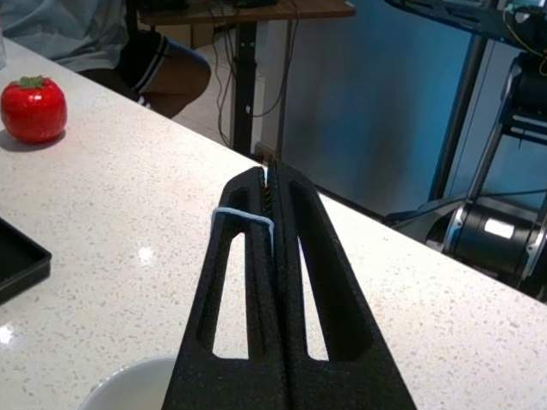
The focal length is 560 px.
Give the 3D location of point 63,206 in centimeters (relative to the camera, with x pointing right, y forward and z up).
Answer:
(-21.0, 53.3, -0.1)

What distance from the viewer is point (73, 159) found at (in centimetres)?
60.4

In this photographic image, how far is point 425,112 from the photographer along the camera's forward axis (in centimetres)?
163.6

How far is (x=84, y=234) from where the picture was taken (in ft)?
1.642

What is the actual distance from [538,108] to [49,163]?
967 mm

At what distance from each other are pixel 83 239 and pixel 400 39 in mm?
1319

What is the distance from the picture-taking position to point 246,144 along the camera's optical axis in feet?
5.632

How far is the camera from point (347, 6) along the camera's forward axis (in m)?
1.326

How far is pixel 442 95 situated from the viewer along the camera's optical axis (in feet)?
5.195

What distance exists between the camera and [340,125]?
1.854 metres

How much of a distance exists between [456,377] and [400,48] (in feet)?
4.437

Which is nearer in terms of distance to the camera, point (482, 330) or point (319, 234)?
point (319, 234)

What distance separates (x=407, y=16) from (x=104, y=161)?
1.195 meters

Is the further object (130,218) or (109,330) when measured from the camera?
(130,218)

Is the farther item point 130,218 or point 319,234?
point 130,218

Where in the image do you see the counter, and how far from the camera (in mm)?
(444, 341), 423 mm

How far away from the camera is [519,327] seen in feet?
1.442

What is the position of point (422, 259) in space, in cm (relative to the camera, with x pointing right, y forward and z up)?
(12.9, 49.9, -4.8)
